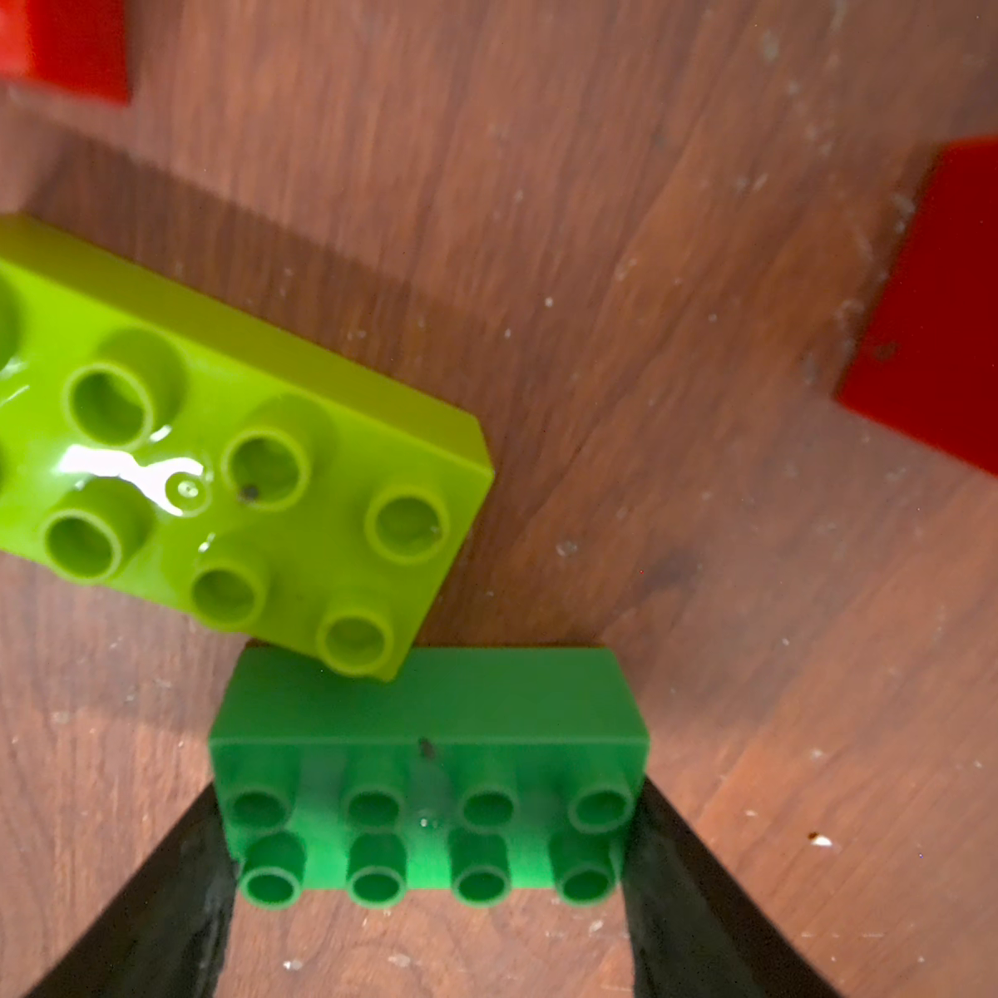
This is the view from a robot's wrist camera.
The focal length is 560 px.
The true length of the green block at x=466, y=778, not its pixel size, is 6 centimetres.
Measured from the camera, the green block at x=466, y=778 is 8 centimetres away.
